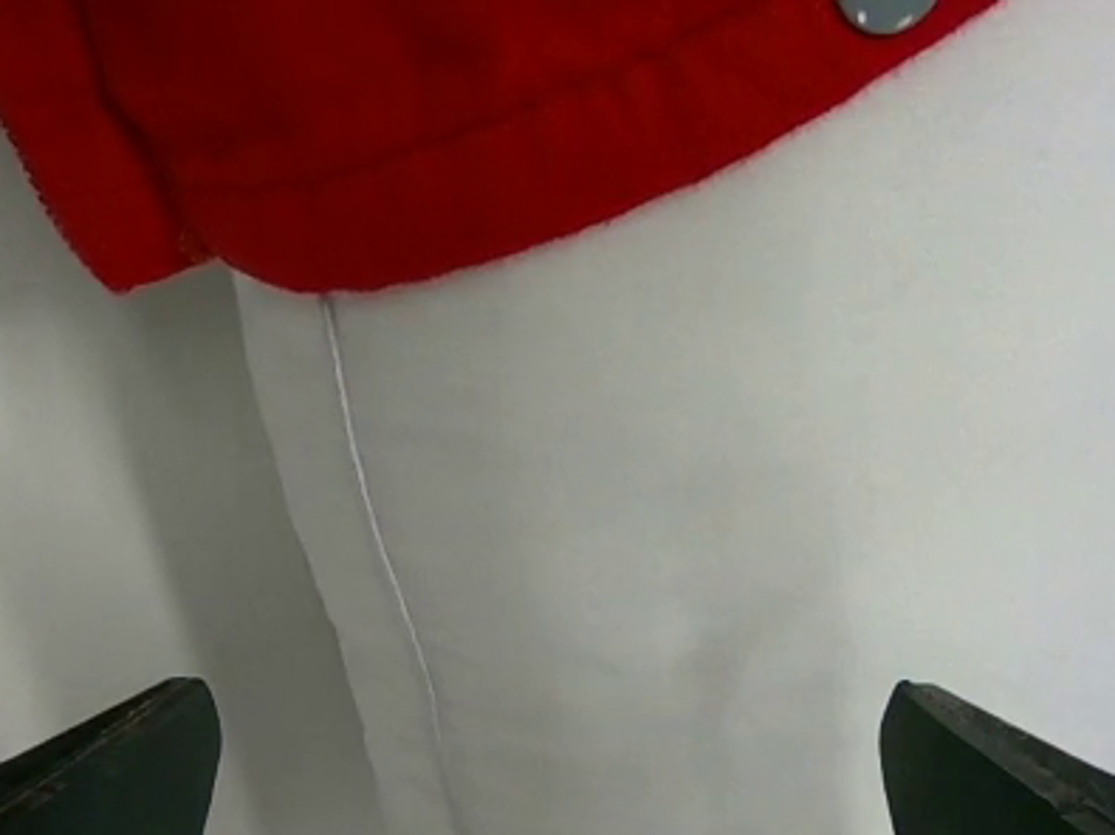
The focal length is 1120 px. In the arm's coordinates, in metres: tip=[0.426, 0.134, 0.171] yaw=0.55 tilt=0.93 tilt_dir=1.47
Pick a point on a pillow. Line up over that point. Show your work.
Pillow: at (836, 526)
Going straight down, the gripper lands at: (138, 549)
Offset right in the picture ≈ 0.051 m
Offset up in the picture ≈ 0.019 m
Picture right, in the arm's axes = (cos(yaw), sin(yaw)) = (cos(0.55), sin(0.55)) = (0.853, 0.523)
Picture up, in the arm's axes = (-sin(yaw), cos(yaw)) = (-0.523, 0.853)
Move = offset right × picture right + offset up × picture up = 0.051 × (0.853, 0.523) + 0.019 × (-0.523, 0.853) = (0.034, 0.043) m
New position = tip + move = (0.426, 0.134) + (0.034, 0.043) = (0.460, 0.177) m
Distance to move = √(0.034² + 0.043²) = 0.055 m
Already lined up (within 0.02 m)? 0.055 ≥ 0.02, so no
